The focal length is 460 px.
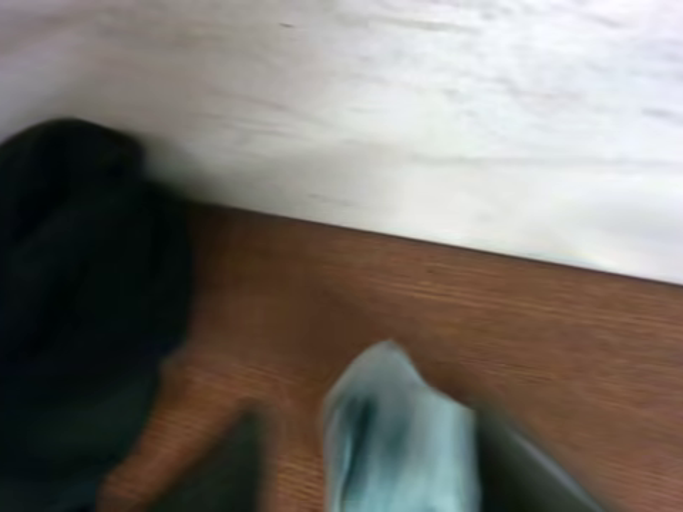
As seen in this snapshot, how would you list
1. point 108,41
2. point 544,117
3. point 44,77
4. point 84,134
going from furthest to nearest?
1. point 84,134
2. point 44,77
3. point 108,41
4. point 544,117

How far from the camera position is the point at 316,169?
20.8 centimetres

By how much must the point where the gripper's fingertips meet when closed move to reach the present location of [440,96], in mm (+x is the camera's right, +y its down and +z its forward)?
(27, -86, 53)

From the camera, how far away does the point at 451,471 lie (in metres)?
0.176

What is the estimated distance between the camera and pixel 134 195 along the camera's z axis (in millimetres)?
222

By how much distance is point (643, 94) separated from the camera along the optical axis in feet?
0.416

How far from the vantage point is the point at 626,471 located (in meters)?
0.182

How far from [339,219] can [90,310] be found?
0.403 ft

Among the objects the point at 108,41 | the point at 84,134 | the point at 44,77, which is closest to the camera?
the point at 108,41

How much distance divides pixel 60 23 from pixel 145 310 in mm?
120

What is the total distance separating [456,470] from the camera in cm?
17.6

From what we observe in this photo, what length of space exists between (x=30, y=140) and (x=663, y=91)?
253mm

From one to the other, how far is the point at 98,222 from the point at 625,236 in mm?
231

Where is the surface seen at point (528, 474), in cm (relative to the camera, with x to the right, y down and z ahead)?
(2.6, 3.0, 6.1)

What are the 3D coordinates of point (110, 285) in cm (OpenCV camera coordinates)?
(-10.4, 1.3, 21.5)

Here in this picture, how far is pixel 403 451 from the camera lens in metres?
0.180

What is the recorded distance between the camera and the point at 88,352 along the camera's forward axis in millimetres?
204

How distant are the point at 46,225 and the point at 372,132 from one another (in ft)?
0.478

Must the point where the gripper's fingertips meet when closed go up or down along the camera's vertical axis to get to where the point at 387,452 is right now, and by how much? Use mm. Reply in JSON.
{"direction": "down", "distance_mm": 44}

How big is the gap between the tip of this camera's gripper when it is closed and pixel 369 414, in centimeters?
10.2

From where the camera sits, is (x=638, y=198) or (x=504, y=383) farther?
(x=504, y=383)

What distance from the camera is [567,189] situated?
0.569 feet

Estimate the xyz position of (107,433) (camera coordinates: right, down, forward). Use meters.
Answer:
(-0.100, 0.076, 0.202)

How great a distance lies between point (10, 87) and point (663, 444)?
32.1cm

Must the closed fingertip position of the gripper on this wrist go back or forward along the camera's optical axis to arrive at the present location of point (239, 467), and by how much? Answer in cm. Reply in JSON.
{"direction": "back", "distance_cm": 2.6}

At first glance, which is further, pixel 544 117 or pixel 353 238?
pixel 353 238

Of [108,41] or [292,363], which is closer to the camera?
[108,41]
